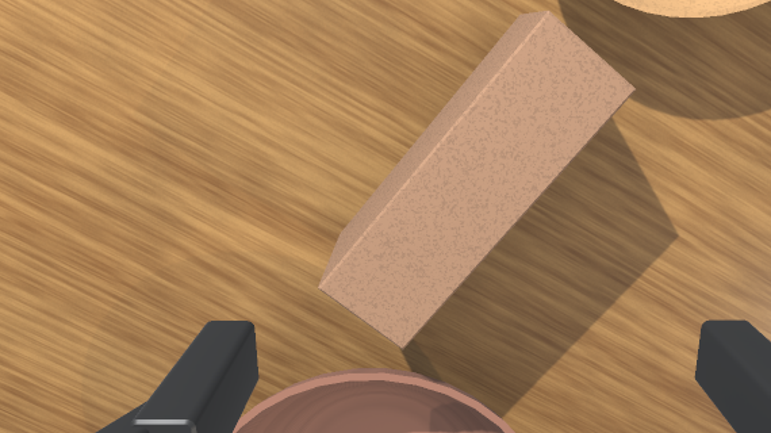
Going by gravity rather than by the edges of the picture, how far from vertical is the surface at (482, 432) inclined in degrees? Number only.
45
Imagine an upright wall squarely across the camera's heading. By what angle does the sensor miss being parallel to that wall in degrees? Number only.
73
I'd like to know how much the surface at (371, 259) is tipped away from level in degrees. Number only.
0
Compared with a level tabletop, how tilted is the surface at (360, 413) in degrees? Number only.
2
